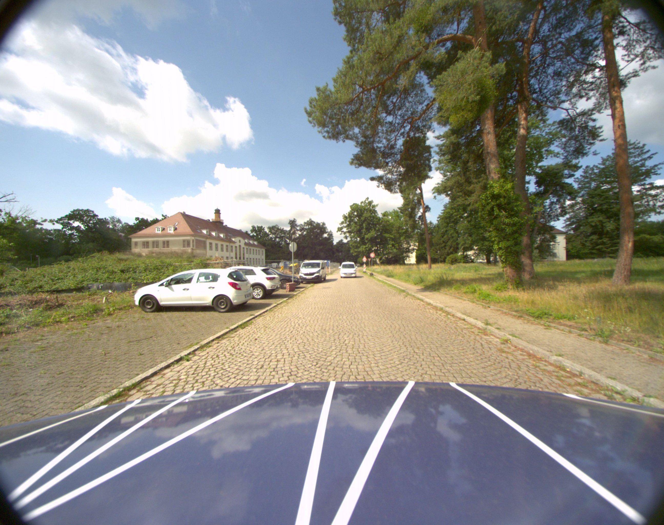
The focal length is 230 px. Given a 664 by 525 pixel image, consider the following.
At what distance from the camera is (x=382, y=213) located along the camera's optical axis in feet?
188

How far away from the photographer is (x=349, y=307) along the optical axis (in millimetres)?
8771

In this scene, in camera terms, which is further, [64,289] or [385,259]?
[385,259]

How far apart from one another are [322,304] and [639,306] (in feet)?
30.5

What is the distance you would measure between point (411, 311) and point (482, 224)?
16.7 ft

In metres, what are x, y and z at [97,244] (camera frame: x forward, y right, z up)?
(69.29, -69.89, 6.17)

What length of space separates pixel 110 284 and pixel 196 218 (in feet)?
198

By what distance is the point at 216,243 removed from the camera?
6728 centimetres

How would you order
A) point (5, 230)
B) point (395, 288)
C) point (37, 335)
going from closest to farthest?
point (37, 335)
point (395, 288)
point (5, 230)

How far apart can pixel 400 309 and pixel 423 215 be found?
3546 centimetres

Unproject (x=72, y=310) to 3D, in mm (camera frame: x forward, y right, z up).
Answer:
(8344, -9342, -1621)

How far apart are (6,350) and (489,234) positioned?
46.3 ft

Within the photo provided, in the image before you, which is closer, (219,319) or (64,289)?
(219,319)

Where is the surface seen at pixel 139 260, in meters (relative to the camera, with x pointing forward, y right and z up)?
(22.03, -18.31, 0.48)

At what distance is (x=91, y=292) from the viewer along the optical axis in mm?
14184

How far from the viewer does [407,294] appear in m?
12.2

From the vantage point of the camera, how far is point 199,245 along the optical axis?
5984cm

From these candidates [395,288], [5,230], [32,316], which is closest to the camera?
[32,316]

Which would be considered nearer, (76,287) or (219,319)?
(219,319)

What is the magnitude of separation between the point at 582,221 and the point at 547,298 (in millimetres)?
79286

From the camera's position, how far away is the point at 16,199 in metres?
44.4

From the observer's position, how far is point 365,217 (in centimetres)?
5478

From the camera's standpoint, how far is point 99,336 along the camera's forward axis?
5.80 metres
